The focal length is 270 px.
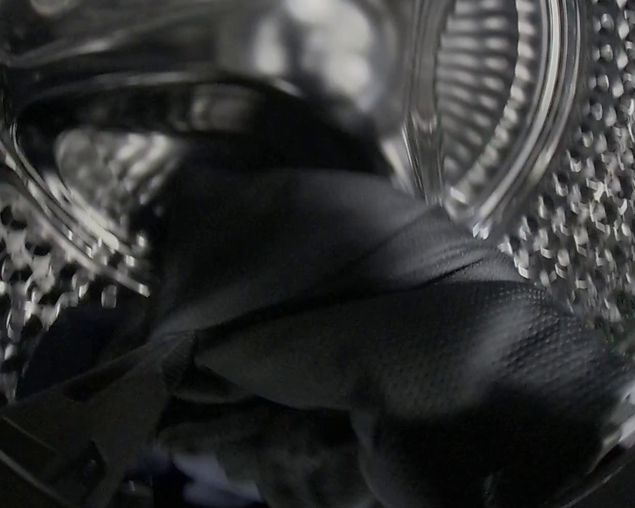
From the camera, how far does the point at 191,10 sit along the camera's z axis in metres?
0.09

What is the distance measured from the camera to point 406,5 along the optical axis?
0.10m

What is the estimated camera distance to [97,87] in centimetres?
11.2

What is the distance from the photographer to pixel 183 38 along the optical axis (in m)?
0.10

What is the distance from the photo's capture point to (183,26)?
0.10m

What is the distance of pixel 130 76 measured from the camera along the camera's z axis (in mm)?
111

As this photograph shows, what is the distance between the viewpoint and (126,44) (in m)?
0.10

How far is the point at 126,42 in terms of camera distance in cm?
9.6
